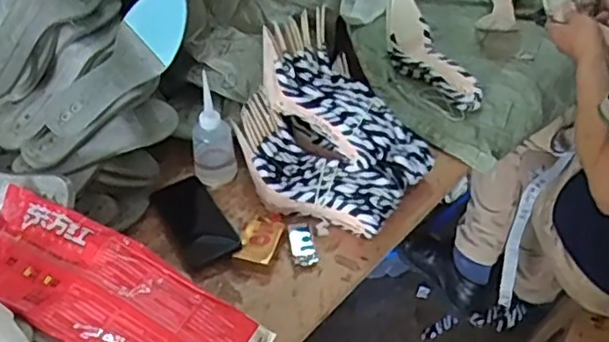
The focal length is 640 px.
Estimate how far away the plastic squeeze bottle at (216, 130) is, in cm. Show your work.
Opposite edges: (203, 70), (219, 187)
Physical size ≈ 17.4 cm
Size in pixels = sqrt((219 - 203)^2 + (187 - 70)^2) = 118 px
Distance = focal length * physical size / size in pixels = 640 * 17.4 / 118 = 94.4 cm
